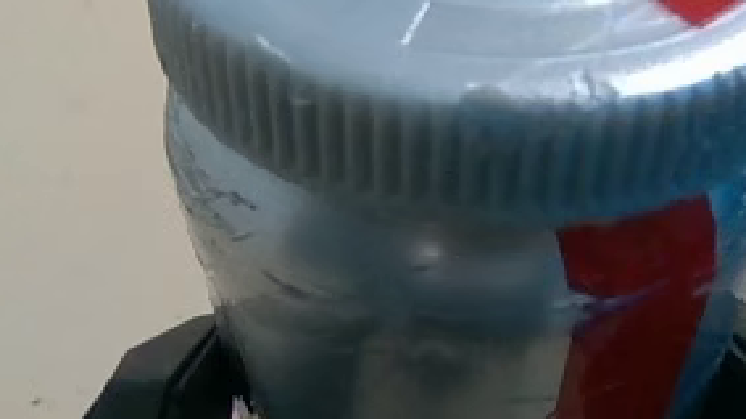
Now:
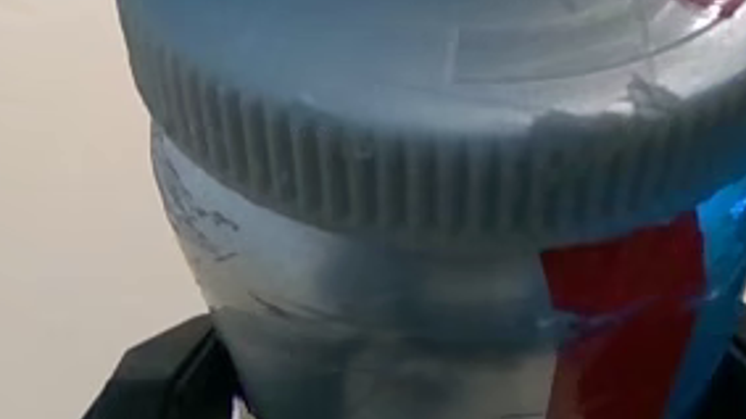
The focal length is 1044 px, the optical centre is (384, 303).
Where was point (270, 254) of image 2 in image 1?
moved
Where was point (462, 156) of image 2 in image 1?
moved
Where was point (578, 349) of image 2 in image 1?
on the gripper
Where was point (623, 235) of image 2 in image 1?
on the gripper
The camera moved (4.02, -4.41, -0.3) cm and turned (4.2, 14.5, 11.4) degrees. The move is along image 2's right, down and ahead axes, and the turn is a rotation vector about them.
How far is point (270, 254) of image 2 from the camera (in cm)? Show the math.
Same point in image 1: it moved, so can't triangulate
Depth ≈ 8.3 cm
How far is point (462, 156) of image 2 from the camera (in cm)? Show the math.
Same point in image 1: it moved, so can't triangulate
Depth ≈ 7.0 cm
